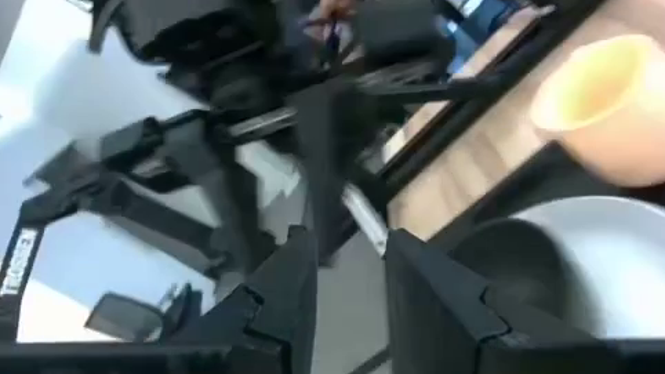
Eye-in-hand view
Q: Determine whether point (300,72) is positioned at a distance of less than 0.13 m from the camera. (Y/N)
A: N
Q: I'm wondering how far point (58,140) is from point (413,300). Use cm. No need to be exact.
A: About 433 cm
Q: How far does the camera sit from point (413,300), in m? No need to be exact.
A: About 0.09 m
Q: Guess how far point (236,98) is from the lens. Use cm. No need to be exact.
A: About 22 cm
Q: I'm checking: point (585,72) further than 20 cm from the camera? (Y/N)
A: Y
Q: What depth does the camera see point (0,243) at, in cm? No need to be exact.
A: About 311 cm
